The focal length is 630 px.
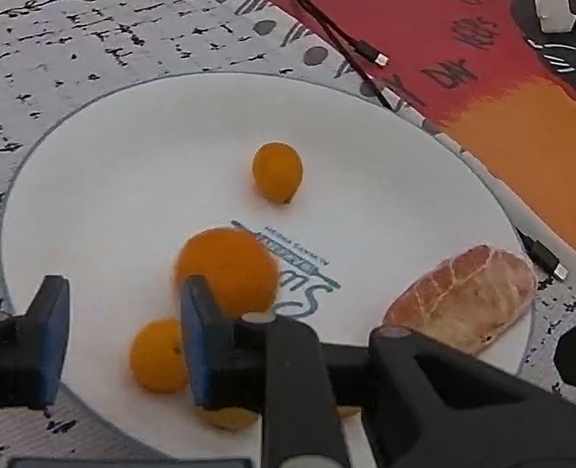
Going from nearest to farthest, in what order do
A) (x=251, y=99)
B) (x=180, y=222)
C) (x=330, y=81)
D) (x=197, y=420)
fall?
1. (x=197, y=420)
2. (x=180, y=222)
3. (x=251, y=99)
4. (x=330, y=81)

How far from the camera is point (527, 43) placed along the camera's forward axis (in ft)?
1.72

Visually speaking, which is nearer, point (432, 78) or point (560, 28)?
point (432, 78)

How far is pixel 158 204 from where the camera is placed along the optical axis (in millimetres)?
267

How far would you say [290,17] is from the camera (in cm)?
41.7

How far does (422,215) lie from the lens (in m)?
0.29

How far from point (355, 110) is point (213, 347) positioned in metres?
0.22

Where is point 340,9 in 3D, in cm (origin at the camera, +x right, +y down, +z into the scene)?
(4.8, -17.8, 48.6)

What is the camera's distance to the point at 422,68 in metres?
0.44

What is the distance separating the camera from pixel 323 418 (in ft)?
0.26

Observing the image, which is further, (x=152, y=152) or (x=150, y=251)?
(x=152, y=152)

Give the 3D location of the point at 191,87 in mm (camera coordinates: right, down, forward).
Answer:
(-45, -69, 289)

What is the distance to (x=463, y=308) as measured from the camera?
0.23 m

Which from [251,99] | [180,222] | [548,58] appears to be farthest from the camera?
[548,58]

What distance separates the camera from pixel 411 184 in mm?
293

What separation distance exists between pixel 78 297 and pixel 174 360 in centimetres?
4.3

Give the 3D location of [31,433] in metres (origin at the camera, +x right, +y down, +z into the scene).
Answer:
(-0.082, 0.070, 0.191)

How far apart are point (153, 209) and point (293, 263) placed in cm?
6.4

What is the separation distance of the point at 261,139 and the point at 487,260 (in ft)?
0.41

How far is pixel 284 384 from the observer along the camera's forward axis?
0.09m

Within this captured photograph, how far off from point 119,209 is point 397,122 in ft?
0.46

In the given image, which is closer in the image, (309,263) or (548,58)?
(309,263)

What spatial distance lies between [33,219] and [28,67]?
5.99 inches
